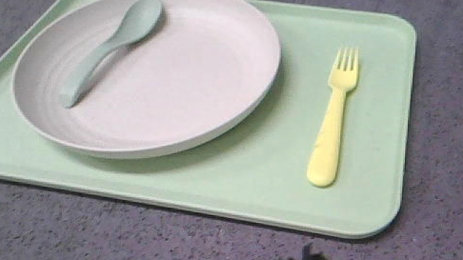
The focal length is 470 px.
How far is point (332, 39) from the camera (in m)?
0.466
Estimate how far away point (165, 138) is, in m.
0.381
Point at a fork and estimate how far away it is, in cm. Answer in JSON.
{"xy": [323, 166], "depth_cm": 35.3}
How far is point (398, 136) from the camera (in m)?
0.378
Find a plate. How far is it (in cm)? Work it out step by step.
Position in the image: (172, 91)
Endpoints: (17, 108), (277, 37)
Span in the image = sqrt((277 - 17)**2 + (108 - 37)**2) = 270 px
True span ~ 22.0 cm
Depth = focal length * true span / span in the image = 470 * 22.0 / 270 = 38.3 cm
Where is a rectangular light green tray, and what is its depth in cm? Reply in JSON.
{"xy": [244, 175], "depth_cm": 35.8}
